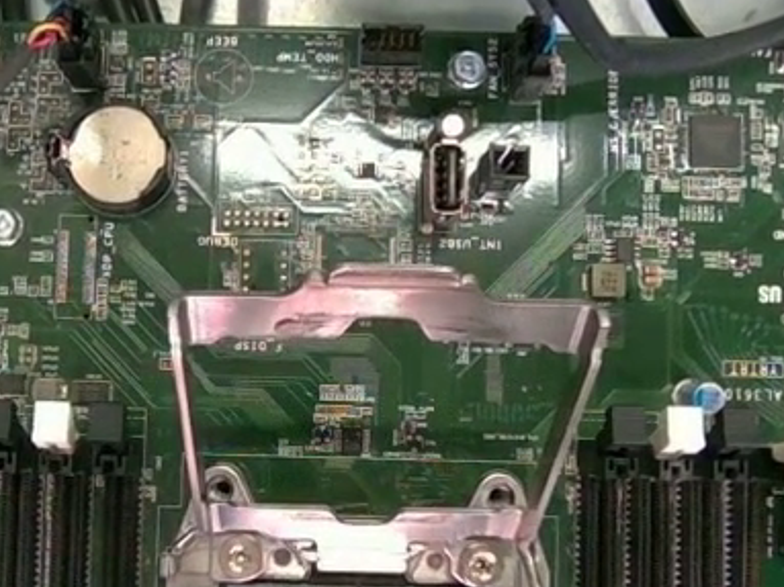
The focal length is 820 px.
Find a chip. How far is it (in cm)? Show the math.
Location: (715, 146)
Edge pixels: (688, 142), (742, 142)
Size in pixels = 742 − 688 = 54 px
Physical size ≈ 1.1 cm
Depth = focal length × physical size ÷ size in pixels = 820 × 1.1 ÷ 54 = 16.7 cm
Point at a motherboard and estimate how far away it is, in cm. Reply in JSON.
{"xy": [750, 215], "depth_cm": 16.6}
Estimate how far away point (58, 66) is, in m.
0.168
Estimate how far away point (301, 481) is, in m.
0.163
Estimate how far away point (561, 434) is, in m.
0.163
